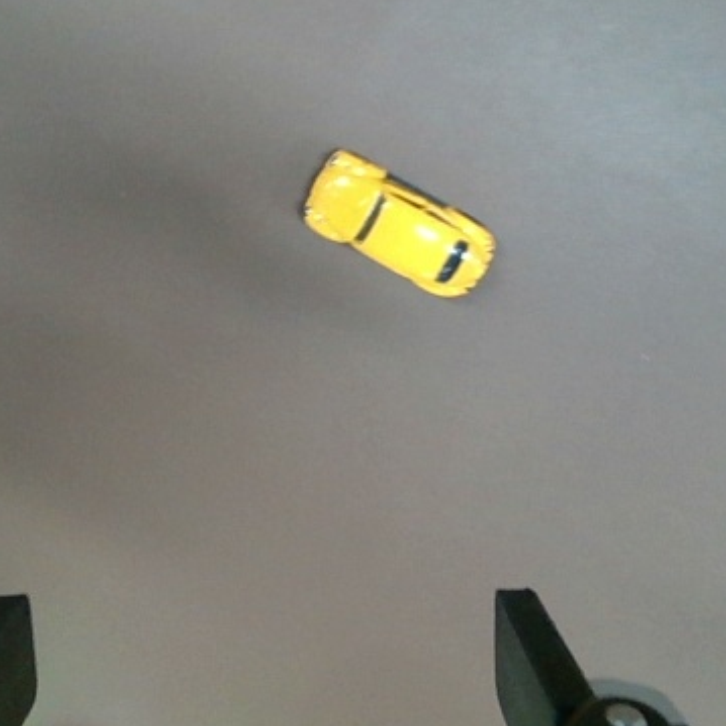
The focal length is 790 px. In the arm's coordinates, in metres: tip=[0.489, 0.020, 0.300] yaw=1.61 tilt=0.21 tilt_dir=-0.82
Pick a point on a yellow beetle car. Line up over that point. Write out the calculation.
Yellow beetle car: at (360, 207)
Spot straight below the gripper: (377, 288)
Error right in the image ≈ -0.006 m
Error up in the image ≈ 0.051 m
Image right, in the arm's axes = (cos(yaw), sin(yaw)) = (cos(1.61), sin(1.61)) = (-0.039, 0.999)
Image up, in the arm's axes = (-sin(yaw), cos(yaw)) = (-0.999, -0.039)
Move = error right × image right + error up × image up = -0.006 × (-0.039, 0.999) + 0.051 × (-0.999, -0.039) = (-0.051, -0.008) m
Goal = tip + move = (0.489, 0.020) + (-0.051, -0.008) = (0.438, 0.012) m
Distance to move = √((-0.051)² + (-0.008)²) = 0.052 m
Already lined up (within 0.02 m)? 0.052 ≥ 0.02, so no
